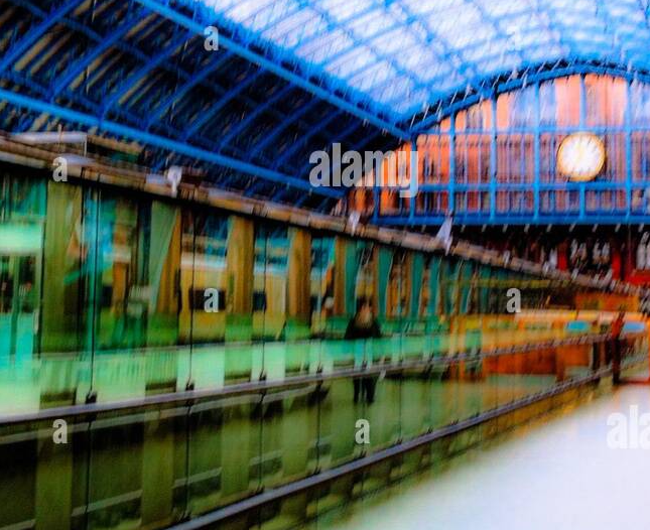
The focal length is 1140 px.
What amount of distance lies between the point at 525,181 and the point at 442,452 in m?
53.3

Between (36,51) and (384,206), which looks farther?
(384,206)

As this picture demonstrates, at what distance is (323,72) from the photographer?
54759 millimetres

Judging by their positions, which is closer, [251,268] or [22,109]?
[251,268]

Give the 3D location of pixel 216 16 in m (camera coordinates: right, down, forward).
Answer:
(-4.19, -9.56, 43.72)

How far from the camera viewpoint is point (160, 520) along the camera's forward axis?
6.97 meters

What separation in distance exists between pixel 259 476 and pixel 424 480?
3360 mm

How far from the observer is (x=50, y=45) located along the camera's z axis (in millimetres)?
42385

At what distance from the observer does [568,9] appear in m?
55.3

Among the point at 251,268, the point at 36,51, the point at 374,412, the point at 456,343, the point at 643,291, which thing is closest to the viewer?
the point at 251,268

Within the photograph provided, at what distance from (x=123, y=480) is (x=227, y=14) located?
130 feet

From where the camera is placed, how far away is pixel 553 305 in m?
25.1

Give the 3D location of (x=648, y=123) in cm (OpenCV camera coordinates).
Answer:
(1802, -788, 6274)

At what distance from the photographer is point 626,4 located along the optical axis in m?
51.5

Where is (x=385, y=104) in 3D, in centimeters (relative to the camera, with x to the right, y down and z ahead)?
(339, -900, 6348)

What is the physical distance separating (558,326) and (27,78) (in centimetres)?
2701

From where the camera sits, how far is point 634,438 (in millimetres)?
14321

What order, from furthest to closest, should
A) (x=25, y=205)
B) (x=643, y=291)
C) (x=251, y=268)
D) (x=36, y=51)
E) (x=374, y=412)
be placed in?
(x=643, y=291) > (x=36, y=51) > (x=374, y=412) > (x=251, y=268) > (x=25, y=205)

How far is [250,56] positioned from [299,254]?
1481 inches

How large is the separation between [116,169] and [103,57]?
39.7m

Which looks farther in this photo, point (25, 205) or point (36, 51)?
point (36, 51)

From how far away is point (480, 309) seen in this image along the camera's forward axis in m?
16.8

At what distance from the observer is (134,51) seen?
4510 centimetres
